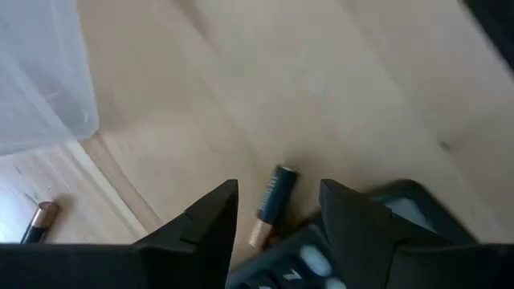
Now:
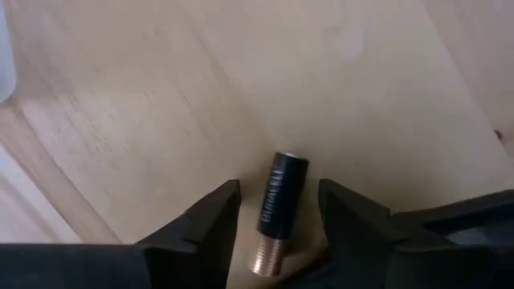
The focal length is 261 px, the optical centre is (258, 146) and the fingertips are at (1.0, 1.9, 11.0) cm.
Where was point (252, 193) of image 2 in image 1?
[251, 189]
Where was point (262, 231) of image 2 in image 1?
[259, 217]
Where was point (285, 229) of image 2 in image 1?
[277, 218]
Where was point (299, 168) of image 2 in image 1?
[292, 179]
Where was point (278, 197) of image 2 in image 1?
[273, 194]
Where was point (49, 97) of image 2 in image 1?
[118, 130]
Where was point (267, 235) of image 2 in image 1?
[263, 221]
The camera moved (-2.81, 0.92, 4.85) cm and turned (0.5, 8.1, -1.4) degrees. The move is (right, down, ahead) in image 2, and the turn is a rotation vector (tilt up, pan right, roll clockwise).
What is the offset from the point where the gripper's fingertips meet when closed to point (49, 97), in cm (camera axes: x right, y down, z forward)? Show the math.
Same point in image 1: (118, 130)
Lens distortion: small
Corrected for the turn = (118, 130) rotated by (-0.5, -8.1, 1.4) degrees = (67, 127)
Parallax in y = 127 - 97 = 30 px
Pixels from centre = 127 - 146 = -19 px
Depth = (focal length × move down - pixels from centre × move ahead) / parallax = (261 × 0.92 - (-19) × 4.85) / 30 = (240.12 - (-92.15)) / 30 = 332.27 / 30 = 11.1 cm
Right of the camera = (x - centre x) × depth / focal length = (49 - 258) × 11.1 / 261 = -8.9 cm
Down from the camera = (y - centre y) × depth / focal length = (97 - 146) × 11.1 / 261 = -2.1 cm
Offset = (right, down, depth) - fingertips = (-8.9, -2.1, 11.1) - (1.0, 1.9, 11.0) = (-9.9, -4.0, 0.1) cm
Would the fingertips close on that exact spot? no
